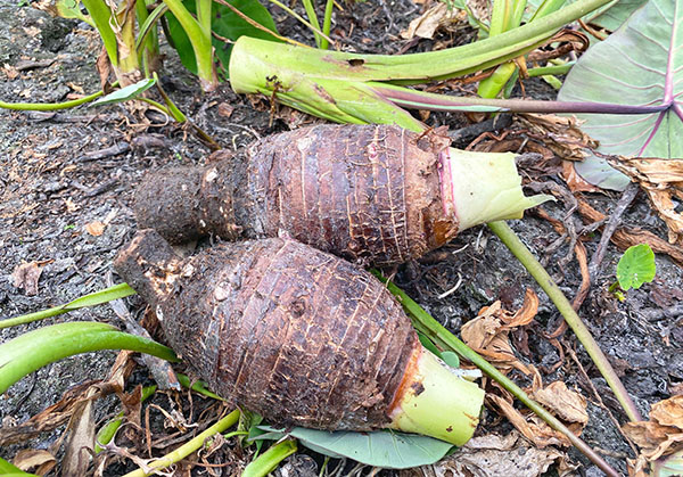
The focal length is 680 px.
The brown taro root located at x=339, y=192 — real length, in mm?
274
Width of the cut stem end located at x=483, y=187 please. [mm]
54
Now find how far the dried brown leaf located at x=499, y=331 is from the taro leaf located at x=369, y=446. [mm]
126
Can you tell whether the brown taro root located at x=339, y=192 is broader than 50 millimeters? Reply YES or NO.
YES
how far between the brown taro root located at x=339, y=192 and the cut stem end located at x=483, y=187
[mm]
95
